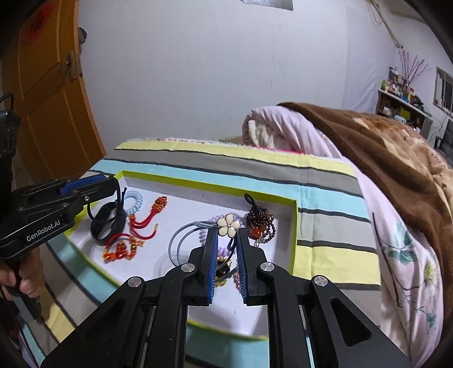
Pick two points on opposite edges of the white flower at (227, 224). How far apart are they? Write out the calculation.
Physical span ≈ 1.8 cm
Opposite edges: (221, 236), (233, 214)
Span in the image = √((233 - 221)² + (236 - 214)²) = 25 px
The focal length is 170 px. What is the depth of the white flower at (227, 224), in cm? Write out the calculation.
Depth = focal length · physical span / span in the image = 170 · 1.8 / 25 = 12.2 cm
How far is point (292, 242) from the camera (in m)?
0.158
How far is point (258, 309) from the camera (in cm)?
13.1
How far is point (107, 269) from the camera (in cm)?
16.0
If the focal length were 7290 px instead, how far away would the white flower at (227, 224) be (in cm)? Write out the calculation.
Depth = focal length · physical span / span in the image = 7290 · 1.8 / 25 = 524.9 cm
